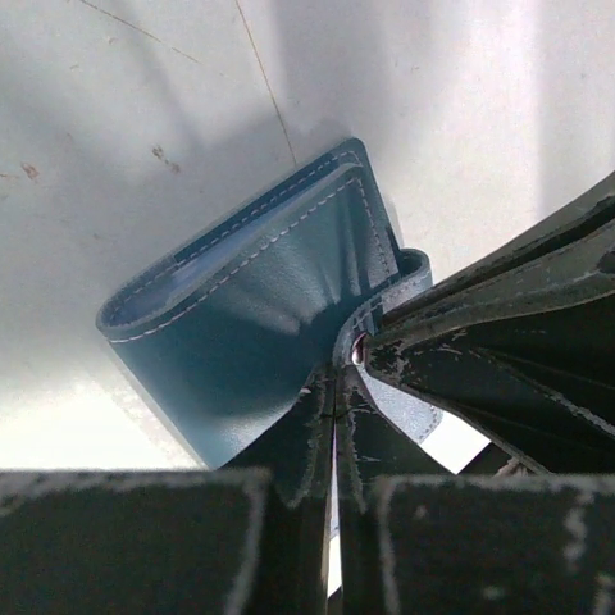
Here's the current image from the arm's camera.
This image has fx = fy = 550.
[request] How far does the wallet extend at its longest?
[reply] 7.3 cm
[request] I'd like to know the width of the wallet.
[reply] 4.4 cm
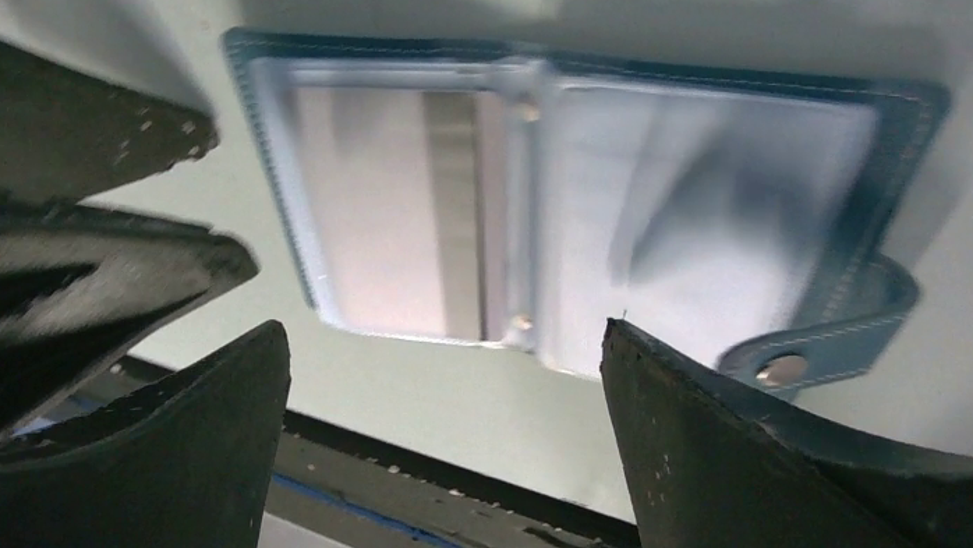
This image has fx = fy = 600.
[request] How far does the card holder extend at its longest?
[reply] 15.3 cm
